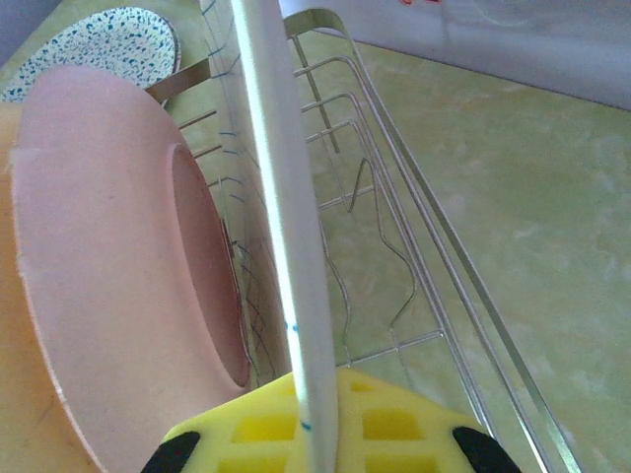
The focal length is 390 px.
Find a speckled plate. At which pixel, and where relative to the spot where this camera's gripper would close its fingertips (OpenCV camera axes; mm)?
(99, 45), offset (-267, -268, 367)

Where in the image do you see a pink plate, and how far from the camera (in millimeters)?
[108, 246], 105 millimeters

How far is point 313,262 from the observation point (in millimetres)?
60

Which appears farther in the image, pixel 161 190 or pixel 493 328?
pixel 493 328

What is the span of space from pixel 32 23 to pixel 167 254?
724 millimetres

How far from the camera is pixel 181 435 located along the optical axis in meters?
0.063

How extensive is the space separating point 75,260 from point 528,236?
25.6 cm

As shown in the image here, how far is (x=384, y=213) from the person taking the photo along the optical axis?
0.289 m

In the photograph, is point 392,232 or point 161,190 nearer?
point 161,190

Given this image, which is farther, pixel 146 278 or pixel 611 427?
pixel 611 427

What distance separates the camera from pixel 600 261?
236mm

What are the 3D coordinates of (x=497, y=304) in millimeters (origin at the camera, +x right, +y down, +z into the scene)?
(114, 43, 243)

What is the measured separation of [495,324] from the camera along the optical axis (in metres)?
0.234

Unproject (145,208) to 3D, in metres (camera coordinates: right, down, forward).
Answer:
(-0.053, -0.009, 0.118)

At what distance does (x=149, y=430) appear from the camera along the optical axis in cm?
10.8

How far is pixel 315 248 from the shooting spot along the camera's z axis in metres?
0.060

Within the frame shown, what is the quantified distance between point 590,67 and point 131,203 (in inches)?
11.67

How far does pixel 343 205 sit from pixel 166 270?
199mm

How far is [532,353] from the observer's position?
0.228 metres
